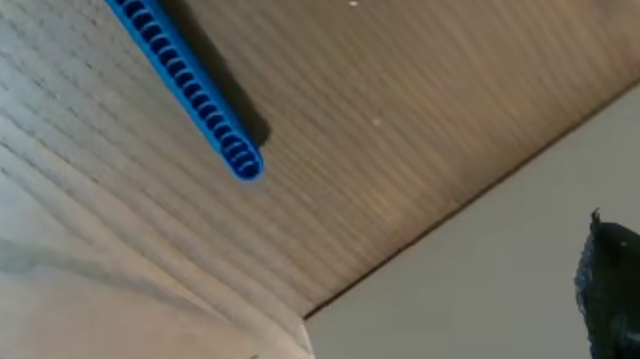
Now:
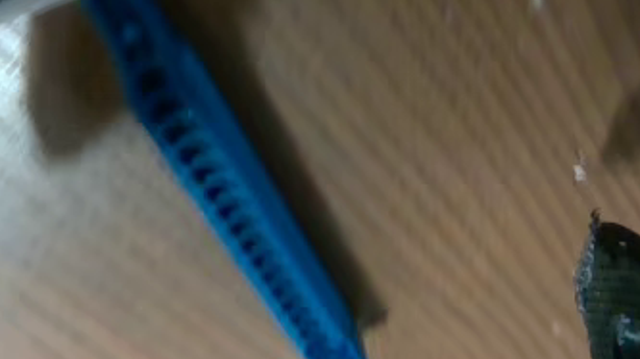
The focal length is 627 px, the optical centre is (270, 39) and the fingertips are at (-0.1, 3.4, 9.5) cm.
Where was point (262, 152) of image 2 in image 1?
[171, 17]
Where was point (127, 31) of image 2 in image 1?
out of view
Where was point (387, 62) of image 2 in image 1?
out of view
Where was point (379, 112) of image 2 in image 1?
out of view
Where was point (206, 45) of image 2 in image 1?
out of view
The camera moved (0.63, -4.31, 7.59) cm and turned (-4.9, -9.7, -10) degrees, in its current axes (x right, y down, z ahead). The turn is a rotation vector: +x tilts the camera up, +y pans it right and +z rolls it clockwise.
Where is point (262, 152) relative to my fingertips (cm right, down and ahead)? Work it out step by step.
In image 1: (171, 17)
Lens distortion: small
Without the rotation = (171, 17) rotated by (4.9, 9.7, 10) degrees = (287, -44)
Disparity in y = -44 - 152 = -196 px
Pixels from centre = -44 - 39 = -83 px
Depth = (focal length · move down - pixels from centre · move ahead) / disparity = (627 · (-4.31) - (-83) · 7.59) / (-196) = (-2702.37 - (-629.97)) / (-196) = -2072.4 / (-196) = 10.6 cm
Right of the camera = (x - centre x) · depth / focal length = (262 - 270) · 10.6 / 627 = -0.1 cm
Down from the camera = (y - centre y) · depth / focal length = (152 - 39) · 10.6 / 627 = 1.9 cm
From the fingertips = (right, down, depth) - fingertips = (-0.1, 1.9, 10.6) - (-0.1, 3.4, 9.5) = (0.0, -1.5, 1.1) cm
Between the fingers? no
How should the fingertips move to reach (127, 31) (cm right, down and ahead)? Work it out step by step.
In image 1: out of view, so can't triangulate
Depth ≈ 8.5 cm
Right of the camera = (x - centre x) · depth / focal length = (127 - 270) · 8.5 / 627 = -1.9 cm
Down from the camera = (y - centre y) · depth / focal length = (31 - 39) · 8.5 / 627 = -0.1 cm
From the fingertips = (right, down, depth) - fingertips = (-1.9, -0.1, 8.5) - (-0.1, 3.4, 9.5) = (-1.8, -3.5, -1.0) cm
Between the fingers? no
